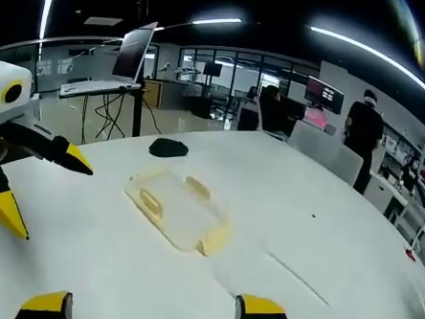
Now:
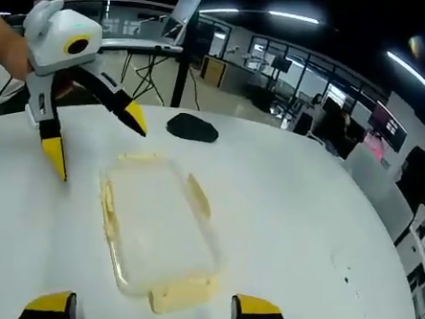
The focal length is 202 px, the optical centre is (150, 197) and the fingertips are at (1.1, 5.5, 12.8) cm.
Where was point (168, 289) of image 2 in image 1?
[208, 238]
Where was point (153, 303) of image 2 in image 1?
[203, 249]
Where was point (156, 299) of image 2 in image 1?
[205, 246]
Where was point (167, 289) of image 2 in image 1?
[207, 238]
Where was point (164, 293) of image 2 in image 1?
[206, 241]
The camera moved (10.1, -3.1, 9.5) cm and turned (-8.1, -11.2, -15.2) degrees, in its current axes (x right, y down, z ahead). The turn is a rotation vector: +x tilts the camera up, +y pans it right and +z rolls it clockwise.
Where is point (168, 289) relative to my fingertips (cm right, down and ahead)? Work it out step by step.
In image 1: (208, 238)
Lens distortion: small
Corrected for the turn = (208, 238) rotated by (8.1, 11.2, 15.2) degrees = (241, 231)
Shift in x = 241 − 168 = 73 px
Pixels from centre = 241 − 150 = 91 px
Depth = (focal length × move right − pixels from centre × move ahead) ÷ shift = (202 × 10.1 − 91 × 9.5) ÷ 73 = (2040.2 − 864.5) ÷ 73 = 1175.7 ÷ 73 = 16.1 cm
Right of the camera ≈ 1.6 cm
Down from the camera ≈ 8.0 cm
Offset = (right, down, depth) − fingertips = (1.6, 8.0, 16.1) − (1.1, 5.5, 12.8) = (0.5, 2.5, 3.3) cm
Would the fingertips close on that exact spot? no
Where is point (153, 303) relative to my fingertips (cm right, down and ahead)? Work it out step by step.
In image 1: (203, 249)
Lens distortion: significant, but it mostly cancels in the depth
Corrected for the turn = (203, 249) rotated by (8.1, 11.2, 15.2) degrees = (232, 240)
Shift in x = 232 − 153 = 79 px
Pixels from centre = 232 − 150 = 82 px
Depth = (focal length × move right − pixels from centre × move ahead) ÷ shift = (202 × 10.1 − 82 × 9.5) ÷ 79 = (2040.2 − 779) ÷ 79 = 1261.2 ÷ 79 = 16.0 cm
Right of the camera ≈ 0.3 cm
Down from the camera ≈ 9.3 cm
Offset = (right, down, depth) − fingertips = (0.3, 9.3, 16.0) − (1.1, 5.5, 12.8) = (-0.8, 3.8, 3.2) cm
Would the fingertips close on that exact spot? no
